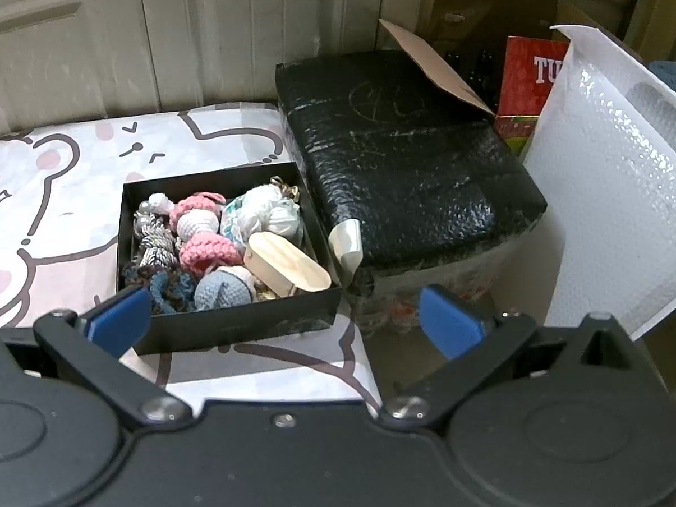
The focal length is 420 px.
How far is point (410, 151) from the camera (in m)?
0.435
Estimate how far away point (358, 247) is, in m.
0.340
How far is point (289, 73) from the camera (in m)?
0.510
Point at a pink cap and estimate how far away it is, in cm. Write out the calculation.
Position in the image: (210, 253)
Opposite edges: (179, 260), (233, 244)
Span in pixels = sqrt((233 - 179)^2 + (260 - 244)^2) = 56 px
Physical span: about 5.3 cm
Distance from the camera = focal length * physical span / span in pixels = 420 * 5.3 / 56 = 39.8 cm
